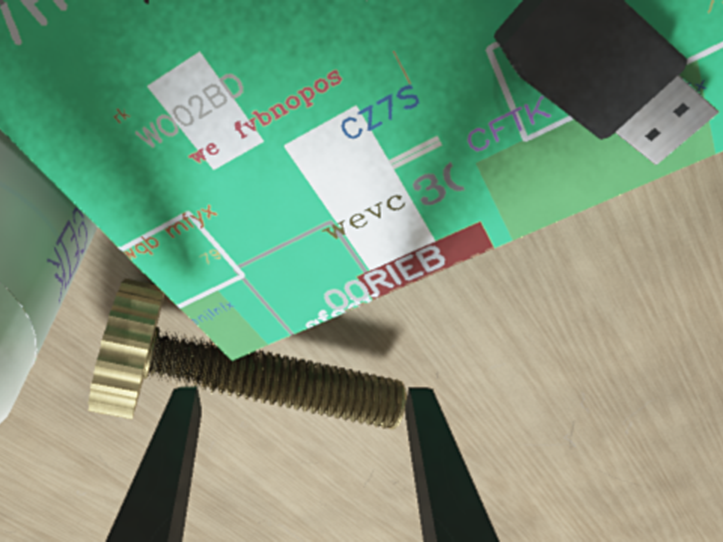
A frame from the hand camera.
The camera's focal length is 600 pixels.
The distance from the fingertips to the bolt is 6.0 cm.
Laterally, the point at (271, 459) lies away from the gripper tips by 1.2 cm left.
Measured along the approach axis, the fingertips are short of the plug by 1.8 cm.
